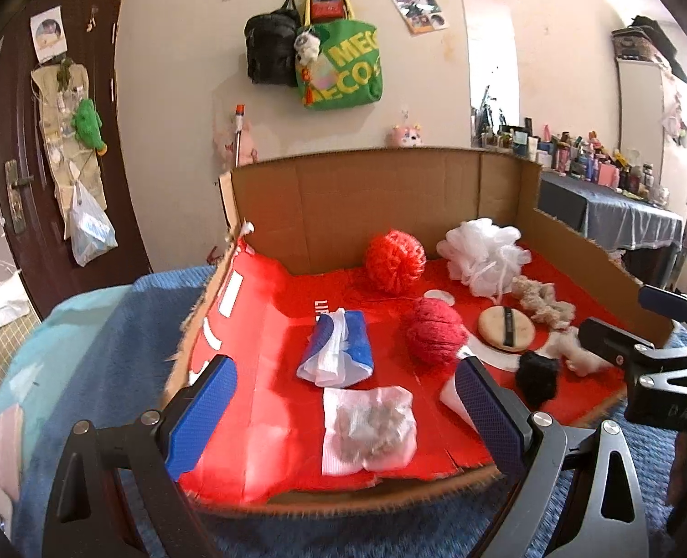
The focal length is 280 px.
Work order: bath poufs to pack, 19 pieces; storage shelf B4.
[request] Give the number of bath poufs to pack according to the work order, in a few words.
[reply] 19 pieces
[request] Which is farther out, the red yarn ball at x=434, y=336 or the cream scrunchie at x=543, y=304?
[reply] The cream scrunchie is the farther one.
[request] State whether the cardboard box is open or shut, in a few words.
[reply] It is open.
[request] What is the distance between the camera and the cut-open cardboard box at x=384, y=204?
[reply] Depth: 11.6 in.
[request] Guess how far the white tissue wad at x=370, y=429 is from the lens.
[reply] 5.8 in.
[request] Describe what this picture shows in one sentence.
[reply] A gripper's jaws reach towards an open cardboard box with a red inside, holding a white mesh pouf, red and pink bundles, a round beige pad and other small soft items, in a room with bags hanging on the wall.
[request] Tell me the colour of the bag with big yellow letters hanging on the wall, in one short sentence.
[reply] The bag is green.
